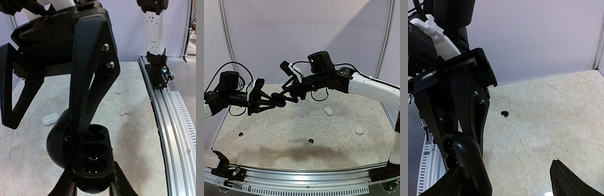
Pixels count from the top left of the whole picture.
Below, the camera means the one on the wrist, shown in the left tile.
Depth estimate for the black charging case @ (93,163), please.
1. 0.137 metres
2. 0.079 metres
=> 2
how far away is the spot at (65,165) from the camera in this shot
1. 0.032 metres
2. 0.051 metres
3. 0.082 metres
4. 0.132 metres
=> 3
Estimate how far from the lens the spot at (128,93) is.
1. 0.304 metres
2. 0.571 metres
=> 2
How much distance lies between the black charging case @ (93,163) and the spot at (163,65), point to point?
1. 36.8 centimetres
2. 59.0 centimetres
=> 2
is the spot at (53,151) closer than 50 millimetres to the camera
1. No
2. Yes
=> 1
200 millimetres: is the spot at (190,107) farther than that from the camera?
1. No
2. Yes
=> 2
